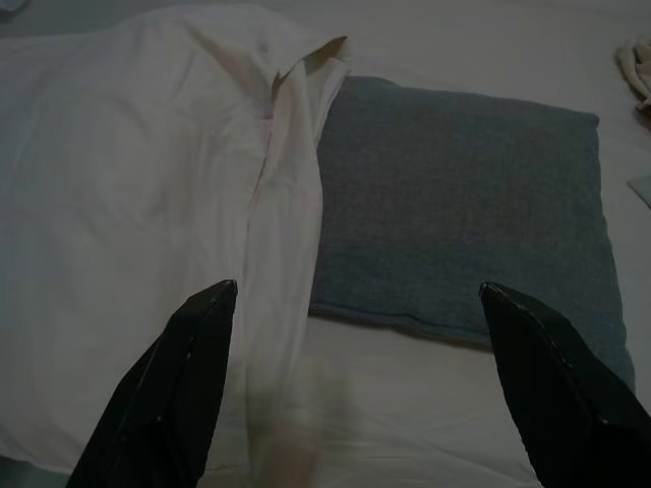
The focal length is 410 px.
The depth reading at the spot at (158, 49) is 28.5 centimeters.
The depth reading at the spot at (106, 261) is 21.3 centimeters.
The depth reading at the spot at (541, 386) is 8.1 centimeters.
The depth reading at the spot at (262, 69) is 30.0 centimeters.
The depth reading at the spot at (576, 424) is 7.0 centimeters.
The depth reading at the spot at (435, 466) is 28.5 centimeters.
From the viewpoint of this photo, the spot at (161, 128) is 26.0 centimeters away.
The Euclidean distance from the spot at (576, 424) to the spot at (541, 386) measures 1.1 centimeters.
